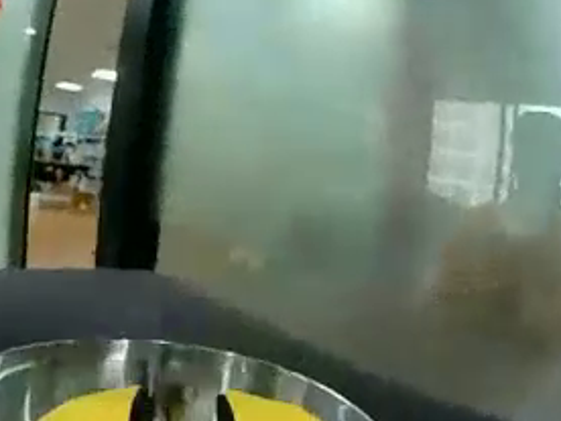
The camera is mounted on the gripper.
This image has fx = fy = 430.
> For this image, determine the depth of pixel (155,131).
Along the camera's viewing axis, pixel (155,131) is 816 mm out.
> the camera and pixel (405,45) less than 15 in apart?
No
